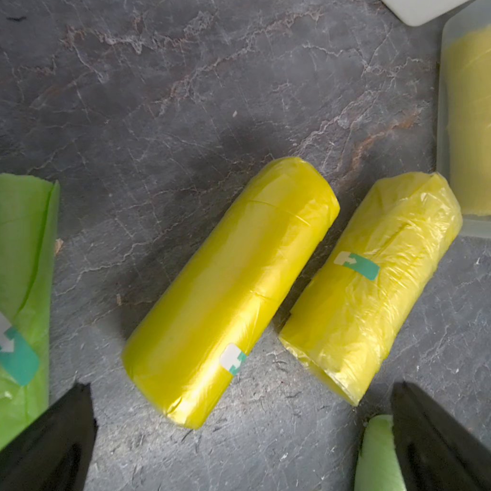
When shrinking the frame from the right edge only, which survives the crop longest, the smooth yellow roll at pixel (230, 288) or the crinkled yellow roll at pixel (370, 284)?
The smooth yellow roll.

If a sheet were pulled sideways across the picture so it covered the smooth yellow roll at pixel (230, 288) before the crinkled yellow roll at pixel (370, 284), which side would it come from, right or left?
Left.

